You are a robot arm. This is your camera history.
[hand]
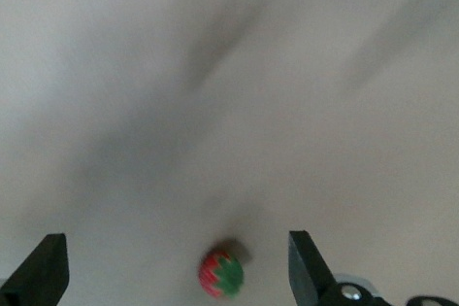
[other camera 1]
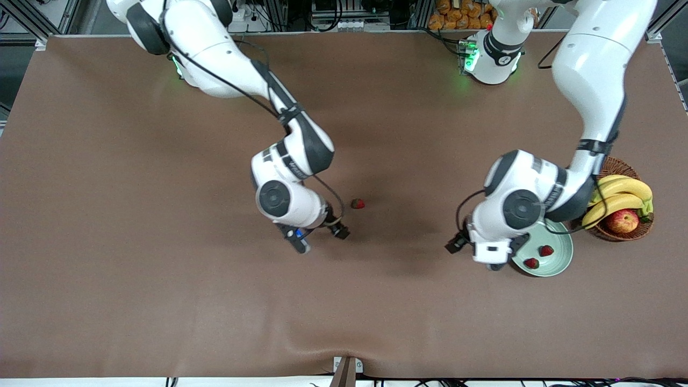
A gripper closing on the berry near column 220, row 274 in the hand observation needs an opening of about 4 centimeters.
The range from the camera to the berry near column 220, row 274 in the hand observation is 28 centimeters.
